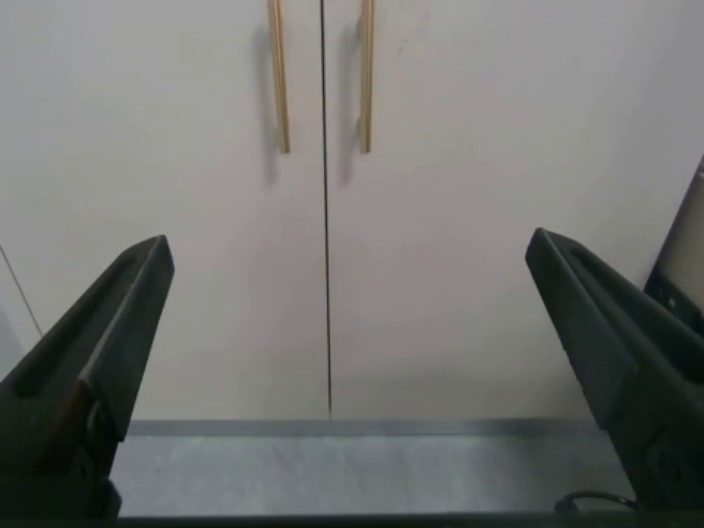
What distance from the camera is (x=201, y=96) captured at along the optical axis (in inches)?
17.13

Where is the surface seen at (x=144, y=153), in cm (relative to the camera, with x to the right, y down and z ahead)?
(-20.6, -11.0, 46.3)

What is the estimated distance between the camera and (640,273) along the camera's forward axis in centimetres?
57.8

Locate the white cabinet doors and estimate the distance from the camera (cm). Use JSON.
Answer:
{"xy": [480, 220], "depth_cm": 52.6}

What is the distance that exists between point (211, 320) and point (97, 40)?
0.329m

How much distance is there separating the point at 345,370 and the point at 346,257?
0.615 ft

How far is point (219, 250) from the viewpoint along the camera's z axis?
0.533 metres

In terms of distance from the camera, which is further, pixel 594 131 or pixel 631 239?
pixel 631 239

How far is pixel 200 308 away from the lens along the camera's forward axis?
1.900 ft

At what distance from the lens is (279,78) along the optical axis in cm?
40.2

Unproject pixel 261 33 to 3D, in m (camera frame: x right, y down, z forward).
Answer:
(-0.078, -0.199, 0.408)

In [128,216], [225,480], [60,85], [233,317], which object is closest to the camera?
[60,85]

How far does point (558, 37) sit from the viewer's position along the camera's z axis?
42.4 cm

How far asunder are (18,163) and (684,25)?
0.628 m

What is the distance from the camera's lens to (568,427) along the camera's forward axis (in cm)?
81.6

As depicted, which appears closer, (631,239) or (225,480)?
(631,239)

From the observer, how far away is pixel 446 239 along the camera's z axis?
539mm

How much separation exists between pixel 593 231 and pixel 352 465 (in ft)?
1.635
